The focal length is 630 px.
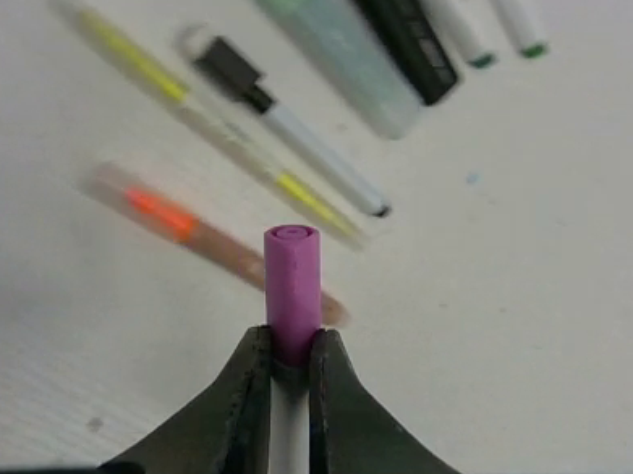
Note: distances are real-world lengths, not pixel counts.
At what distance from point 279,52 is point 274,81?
1.2 cm

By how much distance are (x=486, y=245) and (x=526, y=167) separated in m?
0.048

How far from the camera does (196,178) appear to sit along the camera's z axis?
0.248 m

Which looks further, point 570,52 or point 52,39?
point 570,52

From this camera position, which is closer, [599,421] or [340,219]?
[340,219]

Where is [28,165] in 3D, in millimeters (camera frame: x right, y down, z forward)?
(-99, -25, 220)

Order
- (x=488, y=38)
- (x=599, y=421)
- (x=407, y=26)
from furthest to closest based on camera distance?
1. (x=599, y=421)
2. (x=488, y=38)
3. (x=407, y=26)

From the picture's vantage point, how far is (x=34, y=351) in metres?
0.226

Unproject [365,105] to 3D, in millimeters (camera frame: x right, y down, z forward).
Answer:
(21, -57, 273)

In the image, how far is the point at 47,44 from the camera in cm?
21.9

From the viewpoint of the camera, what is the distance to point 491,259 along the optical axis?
1.054ft

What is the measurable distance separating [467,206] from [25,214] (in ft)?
0.649

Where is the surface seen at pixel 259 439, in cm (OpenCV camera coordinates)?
(-1.0, 3.6, 11.2)

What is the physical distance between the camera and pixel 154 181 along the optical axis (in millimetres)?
240

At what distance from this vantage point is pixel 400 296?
0.976 ft

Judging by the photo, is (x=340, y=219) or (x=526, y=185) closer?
(x=340, y=219)

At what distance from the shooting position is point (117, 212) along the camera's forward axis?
0.771 ft

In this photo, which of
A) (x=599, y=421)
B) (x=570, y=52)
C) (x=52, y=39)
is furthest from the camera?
(x=599, y=421)

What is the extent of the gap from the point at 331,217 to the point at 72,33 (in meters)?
0.122

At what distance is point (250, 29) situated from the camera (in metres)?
0.252

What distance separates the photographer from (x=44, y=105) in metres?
0.221

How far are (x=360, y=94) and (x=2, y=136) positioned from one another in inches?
5.46

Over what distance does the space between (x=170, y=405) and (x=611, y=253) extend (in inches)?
10.37
